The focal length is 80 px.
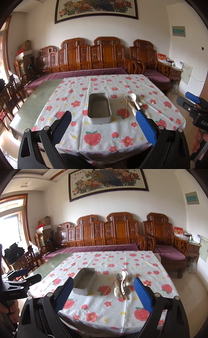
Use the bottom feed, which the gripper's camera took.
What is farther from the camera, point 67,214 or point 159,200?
point 67,214

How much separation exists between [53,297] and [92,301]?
1.157 ft

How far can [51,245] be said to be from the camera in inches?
69.57

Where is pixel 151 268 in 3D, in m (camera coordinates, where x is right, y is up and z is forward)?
(0.375, -0.092, 0.547)

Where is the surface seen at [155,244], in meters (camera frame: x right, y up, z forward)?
(0.653, 0.154, 0.852)

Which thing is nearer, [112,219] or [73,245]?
[112,219]

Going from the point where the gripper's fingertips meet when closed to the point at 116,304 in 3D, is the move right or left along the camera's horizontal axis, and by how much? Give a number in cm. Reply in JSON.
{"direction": "right", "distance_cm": 6.0}

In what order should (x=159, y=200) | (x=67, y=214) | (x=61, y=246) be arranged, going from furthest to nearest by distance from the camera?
(x=61, y=246)
(x=67, y=214)
(x=159, y=200)

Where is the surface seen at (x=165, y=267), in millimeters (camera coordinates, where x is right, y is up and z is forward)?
(869, -153, 874)

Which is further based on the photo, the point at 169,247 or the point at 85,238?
the point at 85,238

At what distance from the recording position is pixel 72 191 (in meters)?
1.362

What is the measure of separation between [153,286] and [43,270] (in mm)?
1022

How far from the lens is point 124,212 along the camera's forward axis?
1.346 meters

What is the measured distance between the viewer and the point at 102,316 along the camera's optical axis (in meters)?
0.280

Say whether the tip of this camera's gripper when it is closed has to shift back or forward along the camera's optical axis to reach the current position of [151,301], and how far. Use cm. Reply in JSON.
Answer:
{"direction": "back", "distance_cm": 6.7}

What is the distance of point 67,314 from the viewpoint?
0.940ft

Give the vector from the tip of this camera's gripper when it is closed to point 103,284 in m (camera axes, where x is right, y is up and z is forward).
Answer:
(-0.003, -0.135, 0.350)

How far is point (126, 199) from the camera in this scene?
125.8 centimetres

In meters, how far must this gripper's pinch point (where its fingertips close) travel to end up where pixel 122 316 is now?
0.275

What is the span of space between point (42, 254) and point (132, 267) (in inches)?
77.42

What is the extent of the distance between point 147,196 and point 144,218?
0.509 meters

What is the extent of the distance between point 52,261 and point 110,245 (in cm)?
110.0

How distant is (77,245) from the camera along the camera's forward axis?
178.6 centimetres

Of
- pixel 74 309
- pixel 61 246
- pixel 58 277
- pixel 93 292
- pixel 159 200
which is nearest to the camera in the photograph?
pixel 74 309

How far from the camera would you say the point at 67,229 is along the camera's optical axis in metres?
1.776

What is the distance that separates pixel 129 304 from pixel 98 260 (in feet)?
1.714

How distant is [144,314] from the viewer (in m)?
0.251
